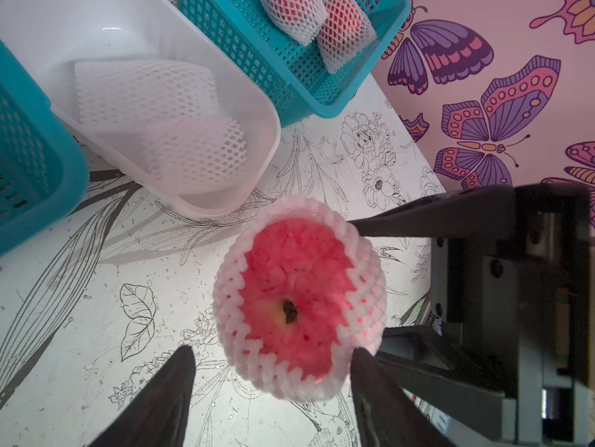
offset from gripper axis to the netted apple at pixel (292, 294):
Right: 0.7cm; up: 1.8cm.
the netted apple at pixel (292, 294) forward offset from the jaw tips along the approach axis:
1.4cm.
